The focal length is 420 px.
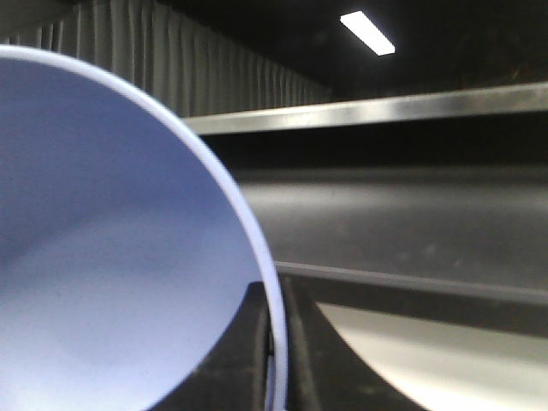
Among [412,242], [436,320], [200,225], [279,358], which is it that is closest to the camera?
[279,358]

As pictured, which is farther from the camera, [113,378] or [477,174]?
[477,174]

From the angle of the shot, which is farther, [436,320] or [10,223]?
[436,320]

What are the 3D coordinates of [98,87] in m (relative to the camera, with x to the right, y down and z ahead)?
(-0.050, -0.030, 0.118)

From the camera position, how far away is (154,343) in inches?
5.85

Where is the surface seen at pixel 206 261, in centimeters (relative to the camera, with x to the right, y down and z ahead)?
(-2.4, 2.2, 14.2)

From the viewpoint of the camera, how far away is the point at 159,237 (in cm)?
14.8

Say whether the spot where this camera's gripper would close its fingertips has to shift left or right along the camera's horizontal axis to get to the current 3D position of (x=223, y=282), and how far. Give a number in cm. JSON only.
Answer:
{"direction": "left", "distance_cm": 1.9}

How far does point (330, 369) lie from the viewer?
0.07m

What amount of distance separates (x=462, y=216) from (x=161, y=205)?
23.6cm

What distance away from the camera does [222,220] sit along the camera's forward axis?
13.5cm

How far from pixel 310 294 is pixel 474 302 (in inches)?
4.36

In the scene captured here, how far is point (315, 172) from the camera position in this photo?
369mm

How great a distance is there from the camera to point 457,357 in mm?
316

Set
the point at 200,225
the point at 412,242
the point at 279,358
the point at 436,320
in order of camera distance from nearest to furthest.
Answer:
the point at 279,358
the point at 200,225
the point at 436,320
the point at 412,242

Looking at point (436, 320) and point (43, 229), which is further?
point (436, 320)

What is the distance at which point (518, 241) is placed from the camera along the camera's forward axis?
0.28 m

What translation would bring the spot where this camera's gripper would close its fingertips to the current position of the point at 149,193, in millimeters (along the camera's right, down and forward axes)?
(-45, -33, 27)

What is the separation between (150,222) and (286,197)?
9.41 inches

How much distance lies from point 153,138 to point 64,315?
76 mm

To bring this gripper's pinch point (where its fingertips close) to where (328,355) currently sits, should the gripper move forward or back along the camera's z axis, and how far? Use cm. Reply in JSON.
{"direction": "back", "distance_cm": 4.1}

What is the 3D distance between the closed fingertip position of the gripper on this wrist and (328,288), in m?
0.20

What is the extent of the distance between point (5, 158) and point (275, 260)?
23.7cm

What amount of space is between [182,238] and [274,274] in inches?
2.24

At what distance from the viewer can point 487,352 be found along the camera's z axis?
12.11 inches

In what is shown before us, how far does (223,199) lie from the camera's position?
0.431 feet

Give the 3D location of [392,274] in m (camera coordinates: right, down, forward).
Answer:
(0.081, 0.055, 0.296)
